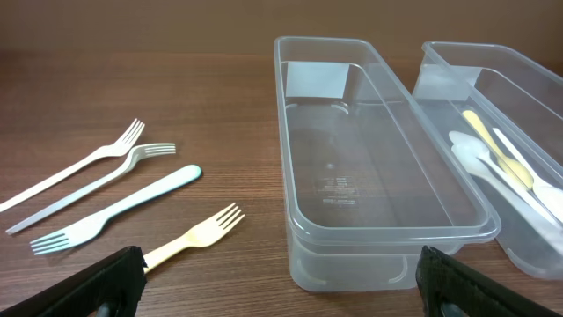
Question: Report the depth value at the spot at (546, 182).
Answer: 253 millimeters

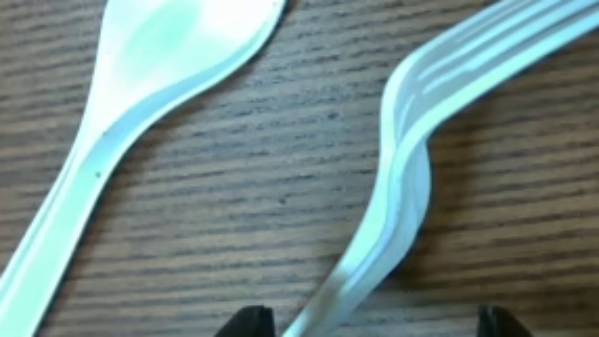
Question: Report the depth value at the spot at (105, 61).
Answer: 119 millimeters

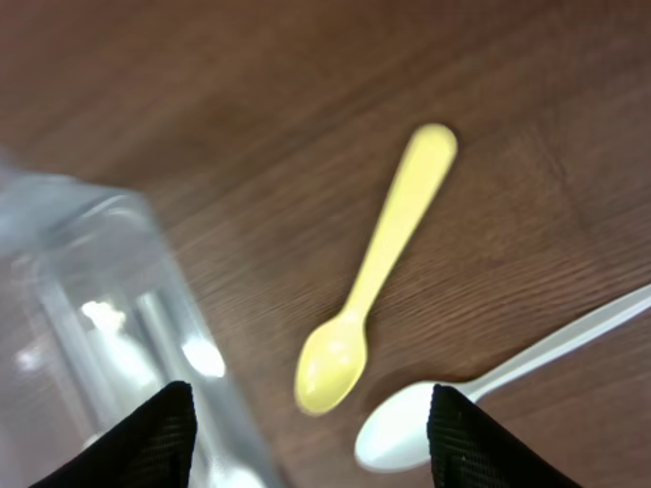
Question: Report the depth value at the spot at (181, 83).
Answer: 247 millimeters

